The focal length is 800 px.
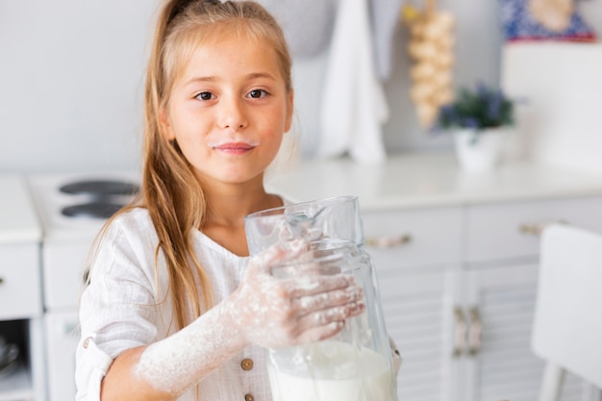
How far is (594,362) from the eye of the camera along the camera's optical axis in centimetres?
122

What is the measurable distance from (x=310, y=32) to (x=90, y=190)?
2.43 ft

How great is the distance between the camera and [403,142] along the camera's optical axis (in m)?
2.38

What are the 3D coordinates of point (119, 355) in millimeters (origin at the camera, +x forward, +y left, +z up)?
(763, 172, -147)

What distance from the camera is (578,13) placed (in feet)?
7.78

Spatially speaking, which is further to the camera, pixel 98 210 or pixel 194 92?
pixel 98 210

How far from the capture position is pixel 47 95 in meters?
1.96

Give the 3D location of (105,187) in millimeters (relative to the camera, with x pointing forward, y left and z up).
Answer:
(1812, 441, 28)

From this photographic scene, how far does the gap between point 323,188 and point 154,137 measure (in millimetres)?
854

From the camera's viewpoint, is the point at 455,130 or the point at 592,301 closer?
the point at 592,301

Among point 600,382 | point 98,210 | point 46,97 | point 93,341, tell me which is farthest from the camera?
point 46,97

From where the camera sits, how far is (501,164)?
7.27 feet

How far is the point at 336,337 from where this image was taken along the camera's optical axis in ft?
2.22

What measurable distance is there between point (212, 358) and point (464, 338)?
4.37 ft

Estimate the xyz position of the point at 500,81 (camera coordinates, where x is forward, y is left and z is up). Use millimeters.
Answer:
(2447, -607, 363)

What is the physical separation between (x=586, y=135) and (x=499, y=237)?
16.7 inches

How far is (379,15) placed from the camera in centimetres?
216

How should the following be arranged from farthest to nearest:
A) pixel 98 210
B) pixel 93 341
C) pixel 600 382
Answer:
pixel 98 210 → pixel 600 382 → pixel 93 341

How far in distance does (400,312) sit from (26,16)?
113 centimetres

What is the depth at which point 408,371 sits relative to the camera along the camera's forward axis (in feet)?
6.34

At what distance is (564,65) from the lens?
7.11 ft

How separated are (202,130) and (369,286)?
0.30m
